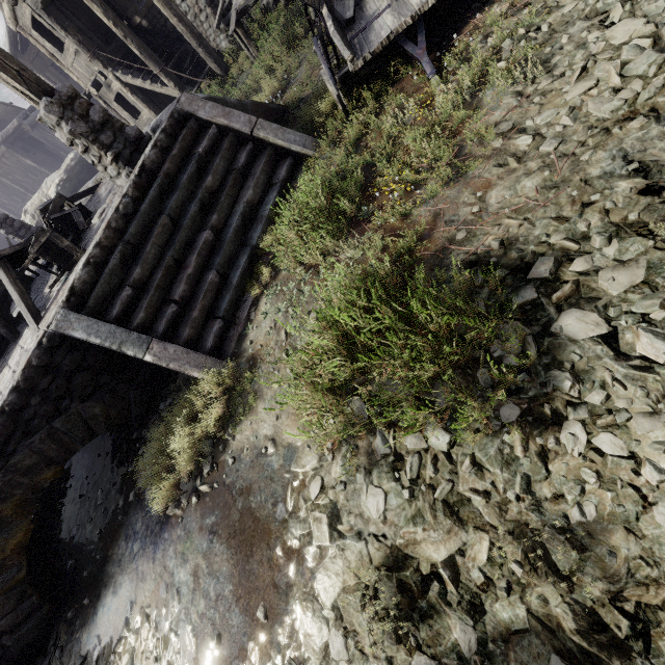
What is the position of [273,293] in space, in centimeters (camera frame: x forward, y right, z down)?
(425, -75, -50)

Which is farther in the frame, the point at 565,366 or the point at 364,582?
the point at 364,582

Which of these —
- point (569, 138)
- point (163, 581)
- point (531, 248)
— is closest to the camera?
point (531, 248)

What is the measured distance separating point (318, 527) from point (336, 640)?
667 millimetres

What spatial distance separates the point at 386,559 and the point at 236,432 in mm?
2028

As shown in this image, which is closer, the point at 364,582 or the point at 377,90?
the point at 364,582

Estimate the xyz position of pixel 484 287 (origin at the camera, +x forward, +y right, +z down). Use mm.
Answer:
(2584, 1183, -351)

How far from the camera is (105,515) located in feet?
15.1

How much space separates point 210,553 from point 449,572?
2319 millimetres

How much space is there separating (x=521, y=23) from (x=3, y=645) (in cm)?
918

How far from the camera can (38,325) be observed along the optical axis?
5.07 meters

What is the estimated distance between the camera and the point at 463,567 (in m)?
1.95

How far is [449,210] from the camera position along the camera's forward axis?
3107 millimetres

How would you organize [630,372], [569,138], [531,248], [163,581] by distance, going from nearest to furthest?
[630,372]
[531,248]
[569,138]
[163,581]

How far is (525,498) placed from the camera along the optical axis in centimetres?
191

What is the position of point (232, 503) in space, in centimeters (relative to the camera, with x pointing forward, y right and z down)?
(327, -99, 168)

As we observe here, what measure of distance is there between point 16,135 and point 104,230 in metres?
32.5

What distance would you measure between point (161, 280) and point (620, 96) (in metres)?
5.00

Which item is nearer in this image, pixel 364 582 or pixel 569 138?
pixel 364 582

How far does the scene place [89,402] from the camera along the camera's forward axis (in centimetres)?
443

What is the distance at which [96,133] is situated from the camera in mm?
4902

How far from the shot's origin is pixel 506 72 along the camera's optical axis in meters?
3.38

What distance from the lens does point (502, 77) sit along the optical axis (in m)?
3.39
